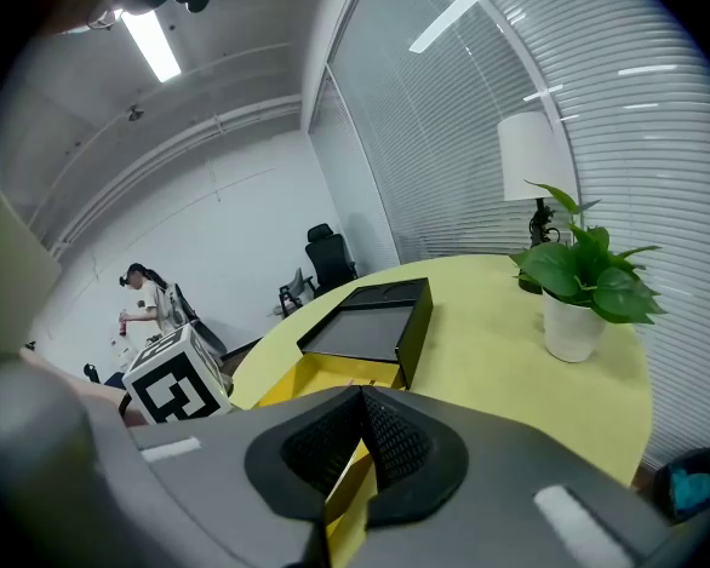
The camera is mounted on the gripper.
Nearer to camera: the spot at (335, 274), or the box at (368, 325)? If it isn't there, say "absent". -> The box at (368, 325).
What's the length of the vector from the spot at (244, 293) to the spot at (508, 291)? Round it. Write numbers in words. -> Two hundred sixty-seven centimetres.
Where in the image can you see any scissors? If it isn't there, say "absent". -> absent
